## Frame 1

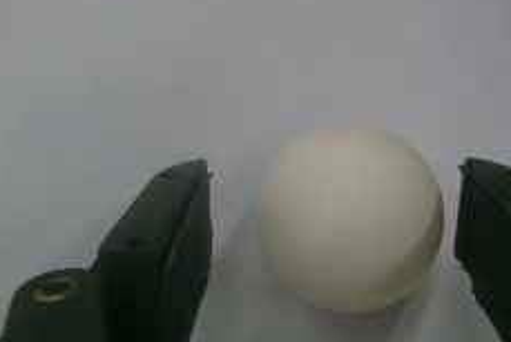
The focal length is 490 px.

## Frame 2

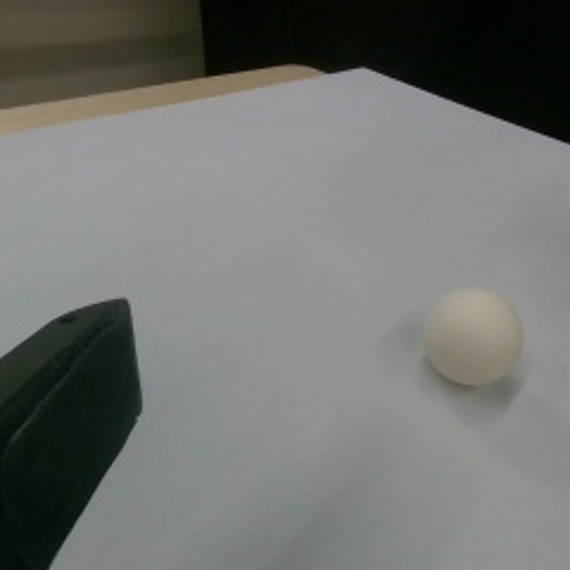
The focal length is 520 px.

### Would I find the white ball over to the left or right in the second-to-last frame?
right

